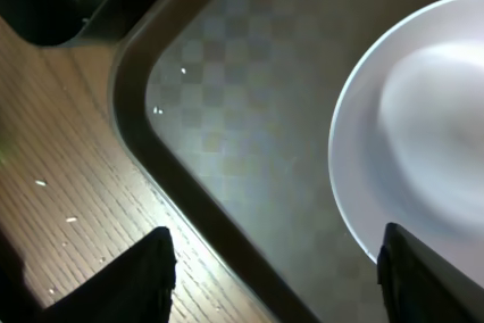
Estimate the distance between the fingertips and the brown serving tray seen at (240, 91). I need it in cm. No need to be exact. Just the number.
12
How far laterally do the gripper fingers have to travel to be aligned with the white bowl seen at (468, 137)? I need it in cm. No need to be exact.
10 right
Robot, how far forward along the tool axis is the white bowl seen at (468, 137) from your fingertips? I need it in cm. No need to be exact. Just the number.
9
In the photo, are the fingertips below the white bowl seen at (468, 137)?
yes
